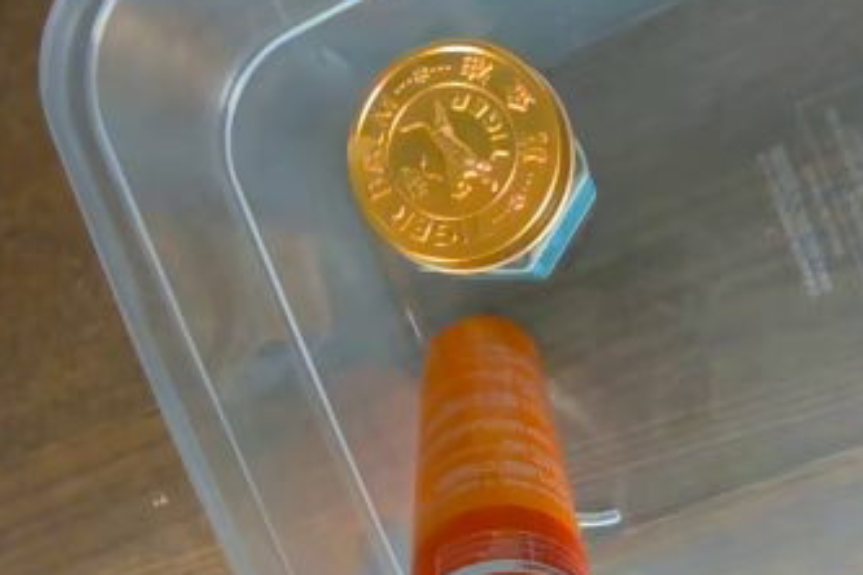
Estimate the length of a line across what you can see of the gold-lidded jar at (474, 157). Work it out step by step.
Actual size ≈ 3.8 cm
Endpoints: (410, 260), (530, 69)
Size in pixels = sqrt((530 - 410)^2 + (260 - 69)^2) = 226 px
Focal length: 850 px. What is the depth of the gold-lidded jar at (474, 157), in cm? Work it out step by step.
Depth = focal length * actual size / size in pixels = 850 * 3.8 / 226 = 14.3 cm
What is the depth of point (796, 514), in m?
0.200
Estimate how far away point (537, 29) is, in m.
0.194
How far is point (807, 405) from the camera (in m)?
0.196
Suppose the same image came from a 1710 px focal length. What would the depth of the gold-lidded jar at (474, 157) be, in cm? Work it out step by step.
Depth = focal length * actual size / size in pixels = 1710 * 3.8 / 226 = 28.8 cm
